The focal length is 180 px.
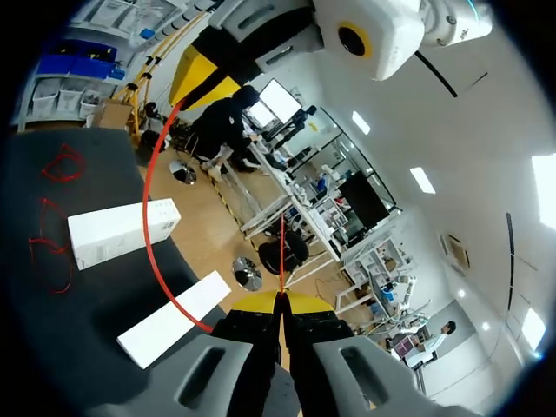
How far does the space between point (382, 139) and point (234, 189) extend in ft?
10.74

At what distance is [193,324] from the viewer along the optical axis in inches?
10.17

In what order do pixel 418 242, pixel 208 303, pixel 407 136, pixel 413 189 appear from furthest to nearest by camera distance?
pixel 418 242 → pixel 413 189 → pixel 407 136 → pixel 208 303

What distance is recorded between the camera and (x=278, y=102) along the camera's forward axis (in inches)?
81.21

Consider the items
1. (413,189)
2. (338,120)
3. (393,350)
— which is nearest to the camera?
(393,350)

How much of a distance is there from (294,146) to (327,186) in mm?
2912

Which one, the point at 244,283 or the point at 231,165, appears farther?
the point at 231,165

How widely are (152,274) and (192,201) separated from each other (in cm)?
151.3

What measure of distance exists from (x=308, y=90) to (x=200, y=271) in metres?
4.76

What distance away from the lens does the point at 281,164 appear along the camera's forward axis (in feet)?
6.40

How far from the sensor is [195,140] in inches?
56.62

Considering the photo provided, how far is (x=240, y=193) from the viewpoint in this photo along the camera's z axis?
2626 mm

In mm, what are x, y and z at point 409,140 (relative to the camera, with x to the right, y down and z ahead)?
(2077, -1183, 2296)

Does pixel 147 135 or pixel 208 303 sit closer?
pixel 208 303

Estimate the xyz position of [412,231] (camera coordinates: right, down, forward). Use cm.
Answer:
(329.0, 48.0, 379.2)

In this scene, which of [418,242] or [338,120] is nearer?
[418,242]

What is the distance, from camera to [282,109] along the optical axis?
2.07 metres

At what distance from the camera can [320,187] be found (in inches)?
137.96

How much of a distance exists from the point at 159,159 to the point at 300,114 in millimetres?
2369

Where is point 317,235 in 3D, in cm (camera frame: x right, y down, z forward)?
(34.5, 23.0, 178.4)

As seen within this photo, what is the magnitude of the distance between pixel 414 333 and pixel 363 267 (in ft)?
7.37

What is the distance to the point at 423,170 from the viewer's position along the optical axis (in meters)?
2.46

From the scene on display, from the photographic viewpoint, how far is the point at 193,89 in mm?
96
